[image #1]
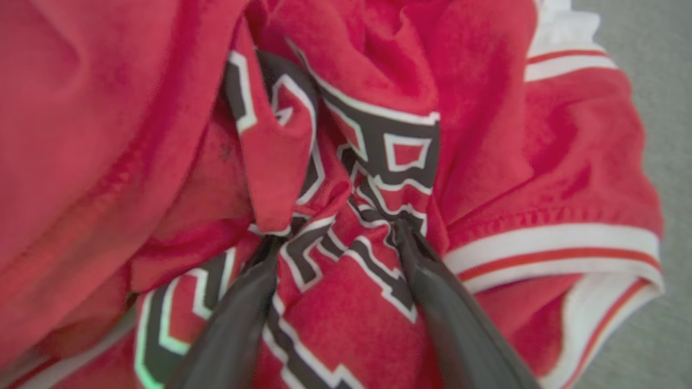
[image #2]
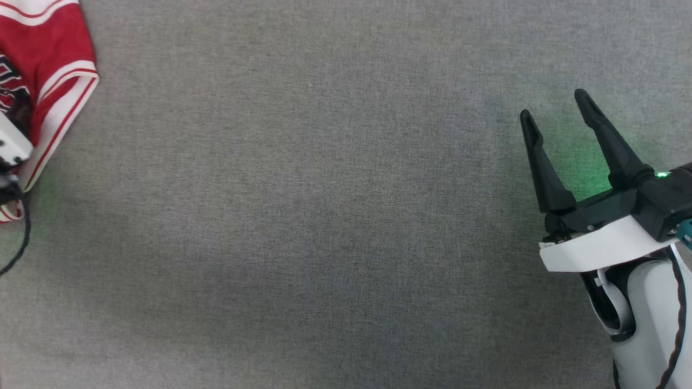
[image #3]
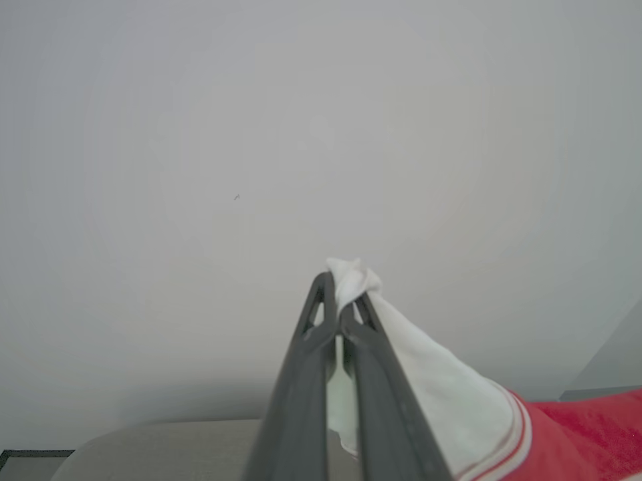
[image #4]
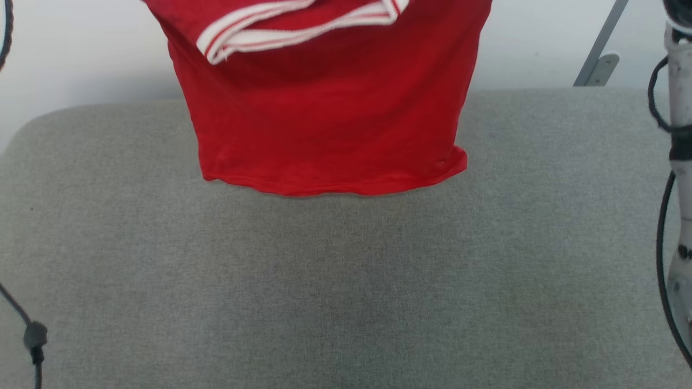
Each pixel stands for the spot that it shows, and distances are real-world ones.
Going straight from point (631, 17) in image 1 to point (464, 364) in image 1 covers 9.0 in.
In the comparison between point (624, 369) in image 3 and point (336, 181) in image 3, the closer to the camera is point (336, 181) in image 3.
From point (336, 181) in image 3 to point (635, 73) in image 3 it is 14.5 in.
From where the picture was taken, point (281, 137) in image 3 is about 15.1 in away.
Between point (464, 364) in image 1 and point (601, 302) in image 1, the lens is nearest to point (464, 364) in image 1.
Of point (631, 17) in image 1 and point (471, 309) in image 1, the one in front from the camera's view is point (471, 309) in image 1.
